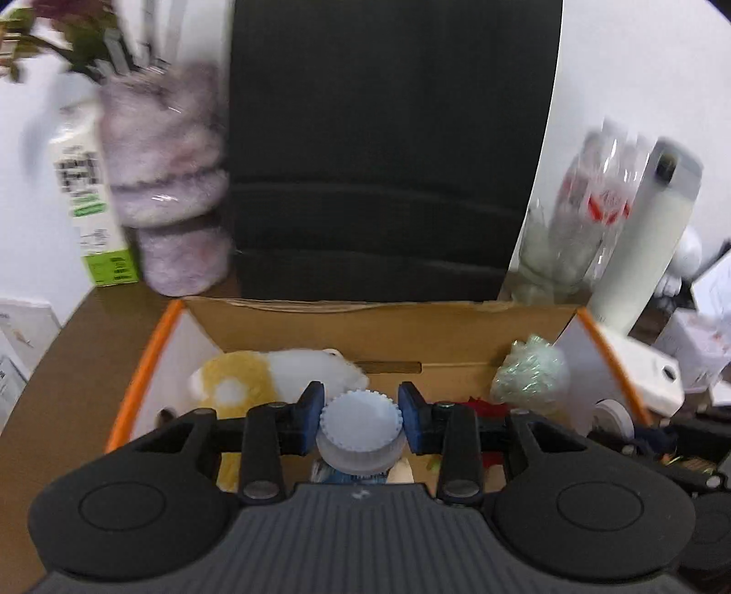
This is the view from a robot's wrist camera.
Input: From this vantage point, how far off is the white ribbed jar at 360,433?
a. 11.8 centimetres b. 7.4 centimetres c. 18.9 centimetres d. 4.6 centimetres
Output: a
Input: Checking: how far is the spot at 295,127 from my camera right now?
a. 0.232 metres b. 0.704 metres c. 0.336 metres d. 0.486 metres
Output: a
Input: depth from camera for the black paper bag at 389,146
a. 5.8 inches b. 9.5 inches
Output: b
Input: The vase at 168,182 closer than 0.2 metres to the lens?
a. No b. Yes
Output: a
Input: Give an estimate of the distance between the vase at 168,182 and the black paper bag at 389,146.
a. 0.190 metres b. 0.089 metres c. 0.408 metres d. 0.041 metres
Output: a
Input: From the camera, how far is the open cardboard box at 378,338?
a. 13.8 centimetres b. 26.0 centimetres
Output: b
